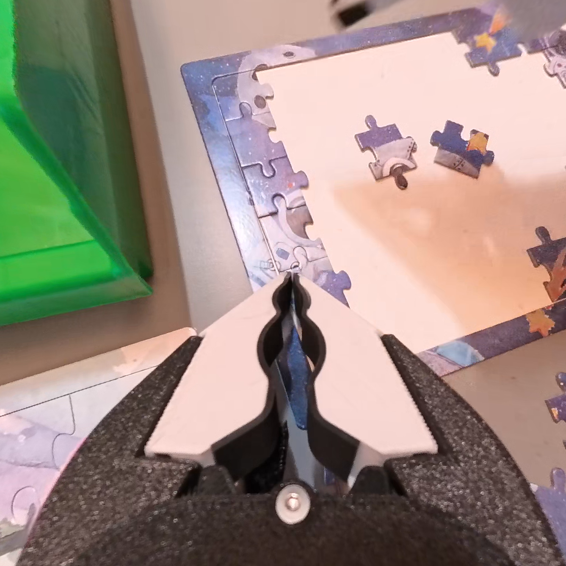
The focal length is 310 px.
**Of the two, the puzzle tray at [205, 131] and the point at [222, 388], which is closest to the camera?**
point at [222, 388]

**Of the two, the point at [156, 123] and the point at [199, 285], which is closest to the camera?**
point at [199, 285]

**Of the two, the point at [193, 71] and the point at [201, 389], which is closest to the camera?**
point at [201, 389]

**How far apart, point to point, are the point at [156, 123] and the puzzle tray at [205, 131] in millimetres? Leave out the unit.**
28

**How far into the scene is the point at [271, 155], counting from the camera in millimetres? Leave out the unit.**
180

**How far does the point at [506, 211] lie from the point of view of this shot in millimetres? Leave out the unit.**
173

